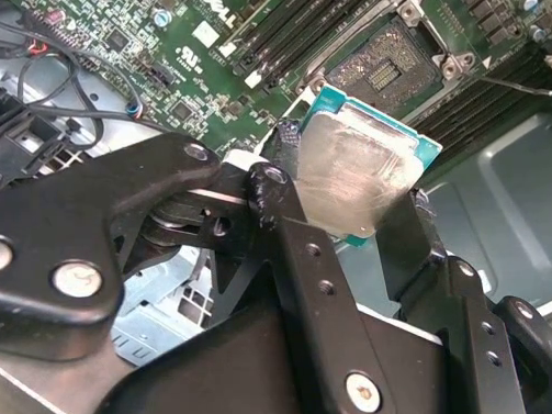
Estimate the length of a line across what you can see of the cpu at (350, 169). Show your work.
True span ≈ 3.9 cm
Endpoints: (299, 140), (399, 196)
Apparent span = √((399 - 299)² + (196 - 140)²) = 115 px
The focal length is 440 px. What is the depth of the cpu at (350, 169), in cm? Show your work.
Distance from the camera = focal length · true span / apparent span = 440 · 3.9 / 115 = 14.9 cm
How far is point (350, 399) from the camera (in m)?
0.06
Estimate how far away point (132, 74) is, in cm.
28.9
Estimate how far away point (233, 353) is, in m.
0.07
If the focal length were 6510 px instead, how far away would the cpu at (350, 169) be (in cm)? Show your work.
Distance from the camera = focal length · true span / apparent span = 6510 · 3.9 / 115 = 220.8 cm
